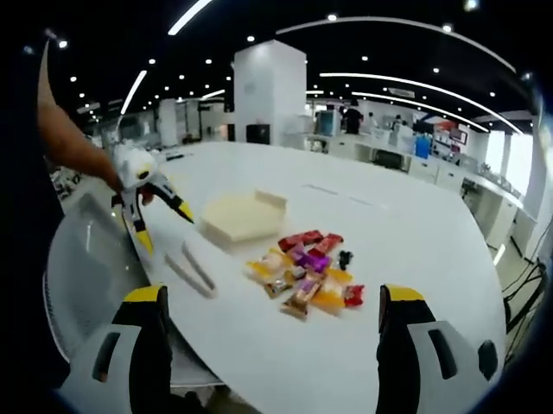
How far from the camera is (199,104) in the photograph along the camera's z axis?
5.082 meters

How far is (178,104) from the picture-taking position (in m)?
4.847

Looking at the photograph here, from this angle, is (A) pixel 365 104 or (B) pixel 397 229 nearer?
(B) pixel 397 229

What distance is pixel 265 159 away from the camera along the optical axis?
41.29 inches

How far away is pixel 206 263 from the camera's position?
0.317 m

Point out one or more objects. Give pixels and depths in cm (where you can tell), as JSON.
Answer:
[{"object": "container", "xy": [242, 216], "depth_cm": 46.2}, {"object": "pillar", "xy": [268, 90], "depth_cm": 272.9}, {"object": "snacks", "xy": [307, 272], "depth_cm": 28.4}, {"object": "chair", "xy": [86, 267]}]

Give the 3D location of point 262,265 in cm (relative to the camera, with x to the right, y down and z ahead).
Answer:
(-1.8, 9.4, 29.1)

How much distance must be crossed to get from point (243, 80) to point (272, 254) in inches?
147.96

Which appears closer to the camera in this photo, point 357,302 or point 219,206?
point 357,302

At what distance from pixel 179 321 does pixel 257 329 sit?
116 mm

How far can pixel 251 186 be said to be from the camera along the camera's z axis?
2.161ft

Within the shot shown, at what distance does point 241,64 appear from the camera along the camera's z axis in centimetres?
282.5

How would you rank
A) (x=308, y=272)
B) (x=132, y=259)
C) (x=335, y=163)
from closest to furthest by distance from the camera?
(x=308, y=272) < (x=132, y=259) < (x=335, y=163)

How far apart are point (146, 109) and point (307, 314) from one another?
6711 mm

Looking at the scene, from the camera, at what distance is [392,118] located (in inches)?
193.15

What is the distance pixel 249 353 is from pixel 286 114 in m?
3.439

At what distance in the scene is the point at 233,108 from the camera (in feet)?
11.174

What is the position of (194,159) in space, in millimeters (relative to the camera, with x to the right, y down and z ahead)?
(-535, -338, 1143)
